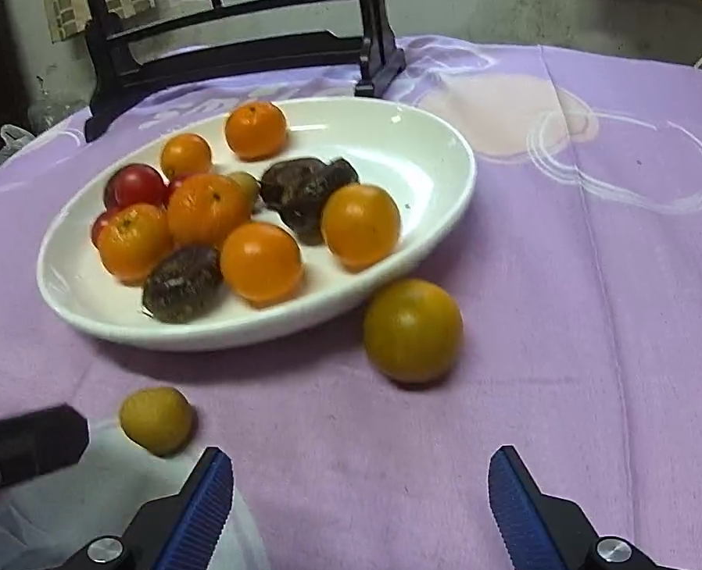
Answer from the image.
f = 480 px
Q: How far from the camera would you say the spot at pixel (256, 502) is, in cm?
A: Approximately 15.1 centimeters
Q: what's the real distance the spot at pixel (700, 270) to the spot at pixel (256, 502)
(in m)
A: Approximately 0.233 meters
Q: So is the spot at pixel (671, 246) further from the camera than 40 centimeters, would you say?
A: No
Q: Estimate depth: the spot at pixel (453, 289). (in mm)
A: Approximately 221 millimeters
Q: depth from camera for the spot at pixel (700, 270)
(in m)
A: Approximately 0.201 meters
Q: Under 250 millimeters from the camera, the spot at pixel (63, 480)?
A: Yes
